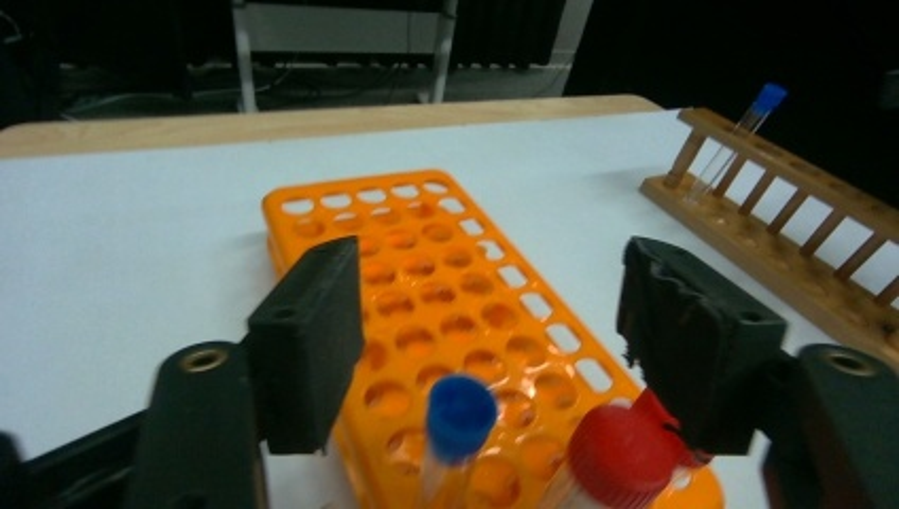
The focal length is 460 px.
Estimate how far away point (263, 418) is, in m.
0.074
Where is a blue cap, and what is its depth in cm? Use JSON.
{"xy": [461, 399], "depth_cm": 10.6}
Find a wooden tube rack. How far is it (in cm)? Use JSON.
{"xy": [851, 310], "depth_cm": 33.7}
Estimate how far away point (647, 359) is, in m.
0.091
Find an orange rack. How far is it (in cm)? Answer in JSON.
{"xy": [463, 312], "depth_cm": 22.0}
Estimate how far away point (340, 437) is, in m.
0.176
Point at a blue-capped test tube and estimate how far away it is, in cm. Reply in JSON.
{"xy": [772, 94], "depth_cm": 34.5}
